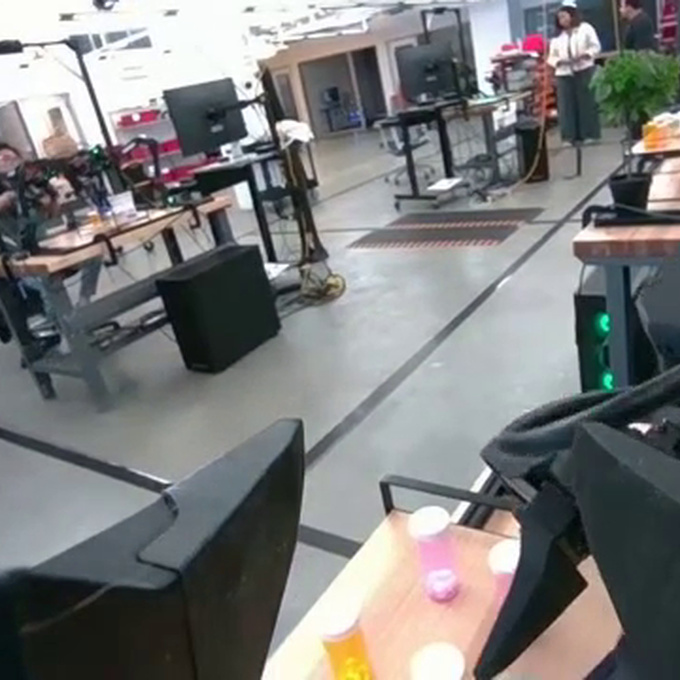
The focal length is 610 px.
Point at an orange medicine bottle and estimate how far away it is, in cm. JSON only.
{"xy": [342, 639], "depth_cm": 33.5}
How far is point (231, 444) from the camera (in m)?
2.63
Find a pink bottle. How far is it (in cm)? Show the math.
Pixel: (431, 518)
Opposite edges: (427, 507), (439, 600)
Size in the image = √((439 - 427)² + (600 - 507)²) = 94 px
True size ≈ 6.5 cm
Distance from the camera = focal length · true size / size in the image = 610 · 6.5 / 94 = 42.2 cm
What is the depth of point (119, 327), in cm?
351.9
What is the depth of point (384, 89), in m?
5.78
